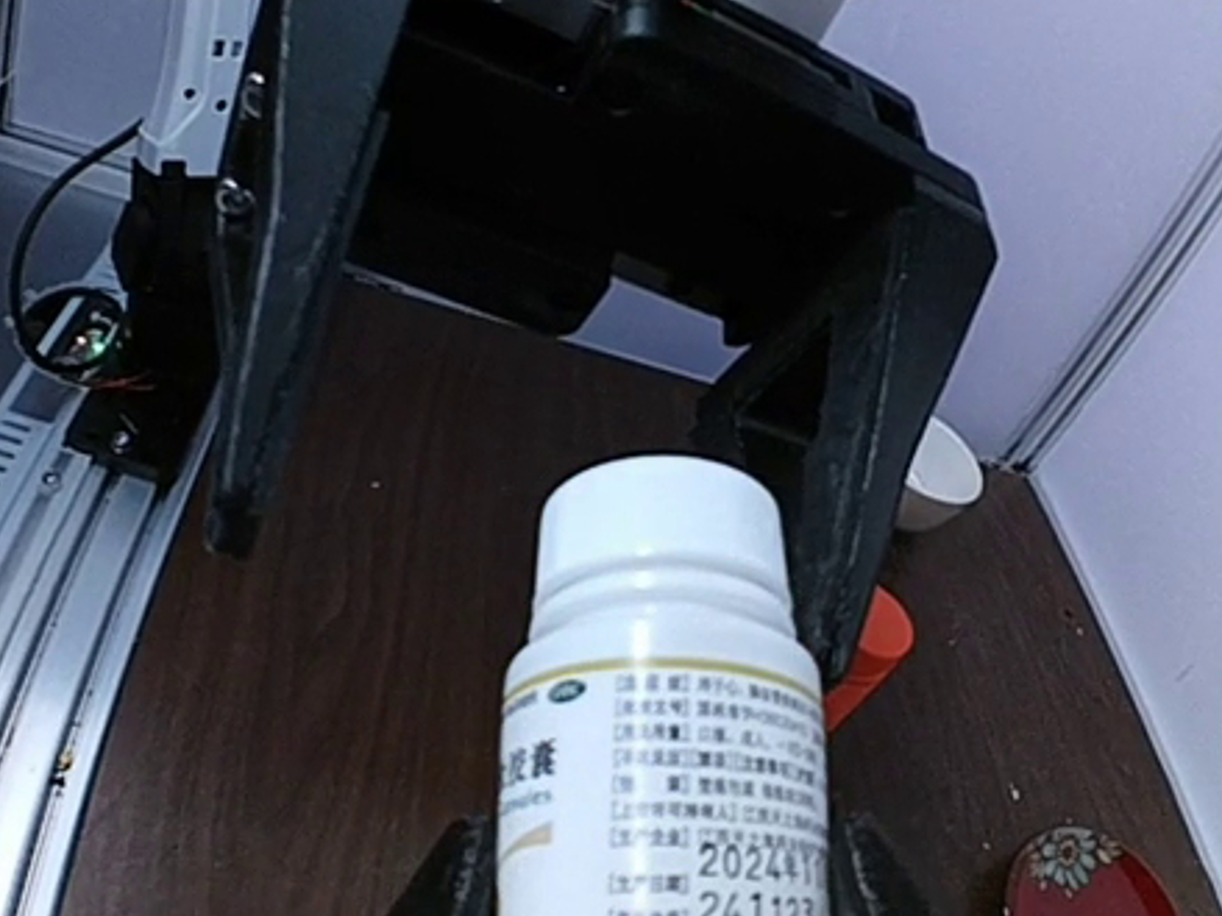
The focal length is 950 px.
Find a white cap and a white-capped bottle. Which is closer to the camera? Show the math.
White cap: pixel (680, 510), depth ≈ 9.5 cm
White-capped bottle: pixel (663, 747), depth ≈ 7.5 cm
Depths: 7.5 < 9.5
Closer to the camera: white-capped bottle
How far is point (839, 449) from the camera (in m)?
0.13
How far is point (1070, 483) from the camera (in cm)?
85.6
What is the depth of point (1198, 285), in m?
0.77
